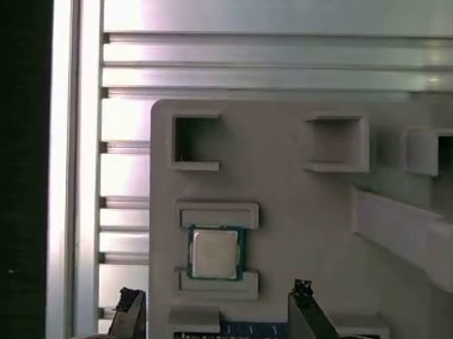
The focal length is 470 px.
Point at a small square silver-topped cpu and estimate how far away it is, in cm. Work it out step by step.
Position in the image: (215, 247)
Edges: (213, 278), (215, 228)
Span in pixels = sqrt((215 - 213)**2 + (278 - 228)**2) = 50 px
Actual span ~ 3.4 cm
Distance from the camera = focal length * actual span / span in pixels = 470 * 3.4 / 50 = 32.0 cm
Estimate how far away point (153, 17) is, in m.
0.35
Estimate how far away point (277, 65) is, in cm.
34.3
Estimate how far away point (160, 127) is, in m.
0.34
